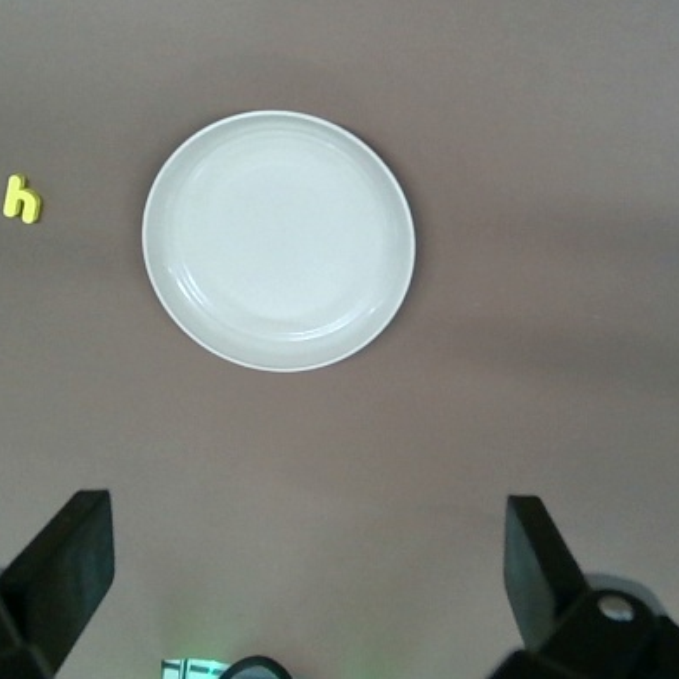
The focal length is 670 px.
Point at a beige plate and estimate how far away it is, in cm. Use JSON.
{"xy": [278, 241], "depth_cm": 50.8}
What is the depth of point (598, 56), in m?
0.46
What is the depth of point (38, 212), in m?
0.51
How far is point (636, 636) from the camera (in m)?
0.10
